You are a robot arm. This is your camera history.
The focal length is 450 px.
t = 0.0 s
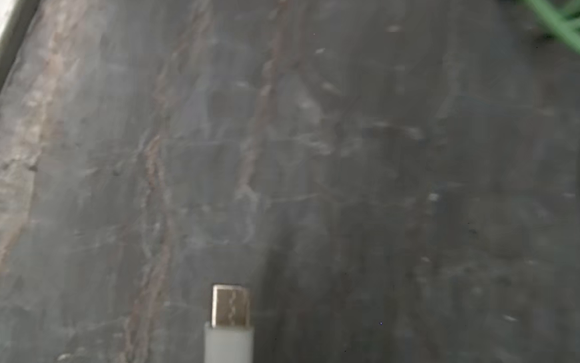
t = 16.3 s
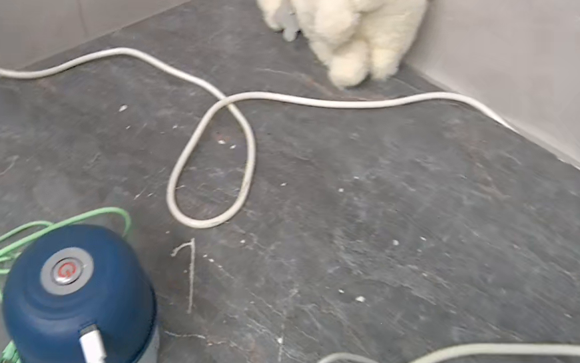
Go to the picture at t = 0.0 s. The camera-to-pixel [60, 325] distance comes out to 0.119 m.
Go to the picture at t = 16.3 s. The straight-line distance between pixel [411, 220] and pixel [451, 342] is 0.113 m.
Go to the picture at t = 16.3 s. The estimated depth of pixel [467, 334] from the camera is 0.378 m.
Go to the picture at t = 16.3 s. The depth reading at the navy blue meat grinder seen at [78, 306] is 0.230 m.
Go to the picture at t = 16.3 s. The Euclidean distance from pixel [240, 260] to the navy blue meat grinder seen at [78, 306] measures 0.178 m.
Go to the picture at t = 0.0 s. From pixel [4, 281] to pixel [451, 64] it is 0.151 m.
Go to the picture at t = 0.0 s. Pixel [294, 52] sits 0.141 m from the camera.
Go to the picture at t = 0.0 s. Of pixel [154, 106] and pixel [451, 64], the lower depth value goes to pixel [154, 106].
